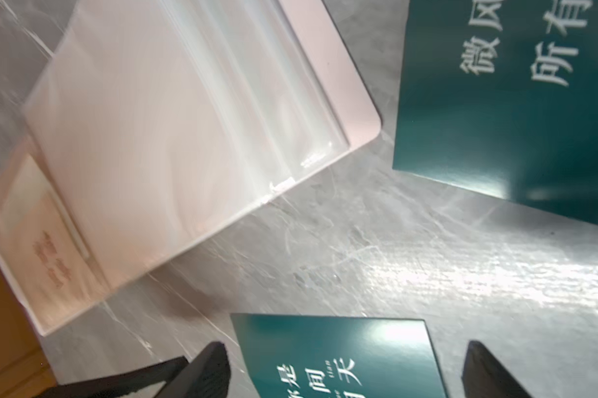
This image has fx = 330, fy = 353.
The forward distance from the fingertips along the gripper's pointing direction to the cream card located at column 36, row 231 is 7 inches.
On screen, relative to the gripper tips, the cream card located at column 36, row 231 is higher.
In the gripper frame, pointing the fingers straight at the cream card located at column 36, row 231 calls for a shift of 11 inches left and 4 inches down.
